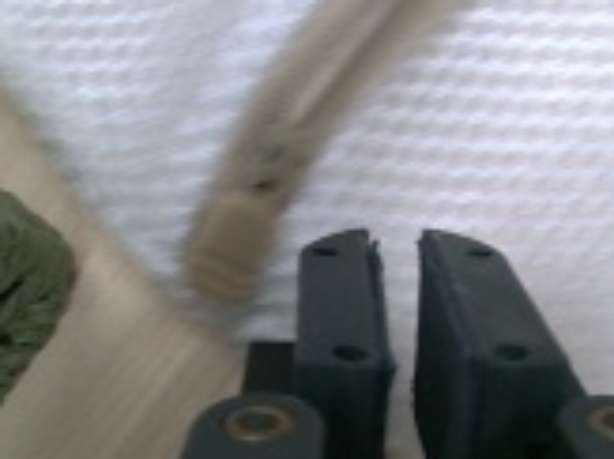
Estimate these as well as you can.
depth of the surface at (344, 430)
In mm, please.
75 millimeters.

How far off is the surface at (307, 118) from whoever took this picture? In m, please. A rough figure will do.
0.13 meters.

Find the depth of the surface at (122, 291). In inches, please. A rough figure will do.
5 inches.

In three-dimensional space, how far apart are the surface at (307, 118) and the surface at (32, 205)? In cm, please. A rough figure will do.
5 centimeters.

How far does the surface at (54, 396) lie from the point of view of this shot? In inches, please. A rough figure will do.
5 inches.

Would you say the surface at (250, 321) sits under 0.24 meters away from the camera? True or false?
True.

